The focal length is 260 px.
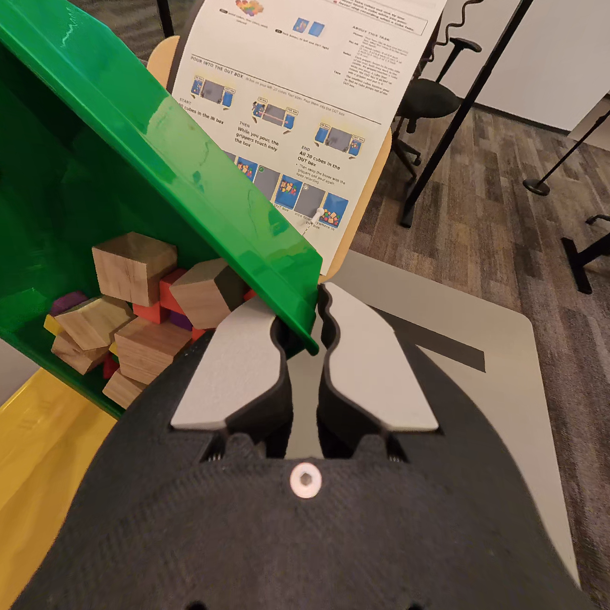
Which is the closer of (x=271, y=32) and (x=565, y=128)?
(x=271, y=32)

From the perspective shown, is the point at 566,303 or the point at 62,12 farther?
the point at 566,303

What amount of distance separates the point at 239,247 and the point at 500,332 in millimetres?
654

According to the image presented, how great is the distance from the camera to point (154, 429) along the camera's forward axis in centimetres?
6.1

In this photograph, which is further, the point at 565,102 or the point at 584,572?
the point at 565,102

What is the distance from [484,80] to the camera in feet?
4.311

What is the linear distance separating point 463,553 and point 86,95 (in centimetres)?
14.7

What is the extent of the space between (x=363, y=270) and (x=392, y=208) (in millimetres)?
1566

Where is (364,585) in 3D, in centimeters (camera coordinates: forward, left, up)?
(3.8, -0.9, -4.2)

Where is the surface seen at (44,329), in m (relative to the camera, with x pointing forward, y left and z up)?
(0.235, 0.239, -0.023)

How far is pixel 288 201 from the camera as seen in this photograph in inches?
13.46

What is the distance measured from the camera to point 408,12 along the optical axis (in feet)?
1.084

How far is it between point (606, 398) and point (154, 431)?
208.8cm

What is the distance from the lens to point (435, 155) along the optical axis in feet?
5.418

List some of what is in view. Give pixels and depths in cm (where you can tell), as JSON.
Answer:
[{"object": "white instruction sheet", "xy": [297, 109], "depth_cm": 32.1}, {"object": "grey table mat", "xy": [462, 379]}]

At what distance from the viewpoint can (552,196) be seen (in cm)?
242.6

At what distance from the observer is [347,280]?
57.9cm

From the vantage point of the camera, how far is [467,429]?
6.3 centimetres
